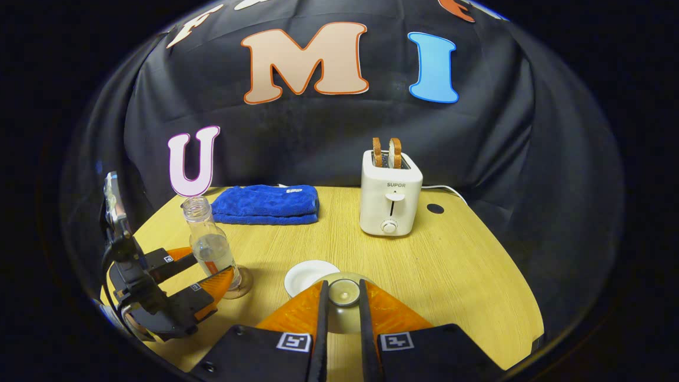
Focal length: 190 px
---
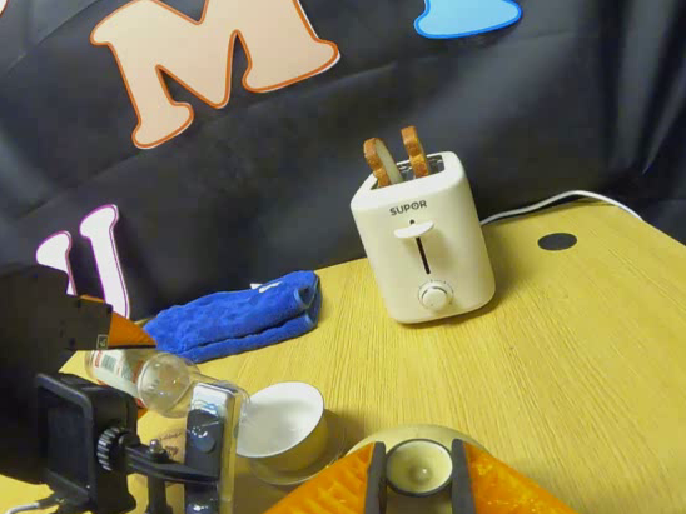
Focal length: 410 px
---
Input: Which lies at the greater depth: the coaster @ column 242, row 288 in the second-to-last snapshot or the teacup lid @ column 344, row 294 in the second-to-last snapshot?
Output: The coaster.
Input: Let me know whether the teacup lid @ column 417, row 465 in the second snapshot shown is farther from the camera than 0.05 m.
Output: Yes.
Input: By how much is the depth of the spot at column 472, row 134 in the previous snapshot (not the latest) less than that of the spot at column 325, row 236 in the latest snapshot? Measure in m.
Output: 0.228 m.
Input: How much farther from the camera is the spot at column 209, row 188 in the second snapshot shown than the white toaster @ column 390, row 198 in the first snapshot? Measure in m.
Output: 0.355 m.
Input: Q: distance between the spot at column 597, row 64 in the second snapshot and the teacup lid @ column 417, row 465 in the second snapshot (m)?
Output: 0.629 m.
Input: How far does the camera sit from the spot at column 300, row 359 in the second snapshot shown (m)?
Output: 0.452 m.
